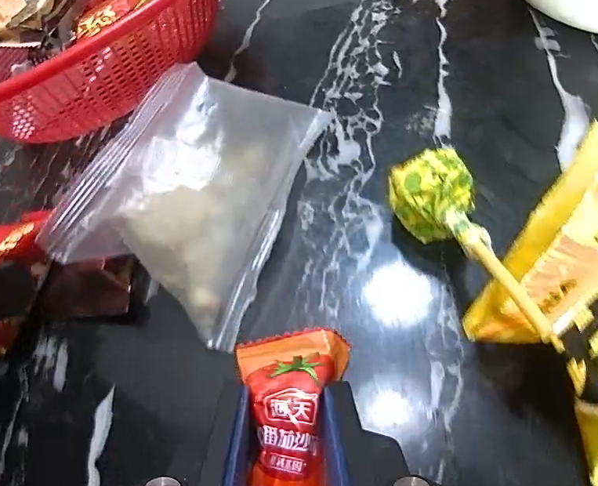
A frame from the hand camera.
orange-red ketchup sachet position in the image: <285, 480>
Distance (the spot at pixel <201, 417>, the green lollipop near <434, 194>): 3.7 inches
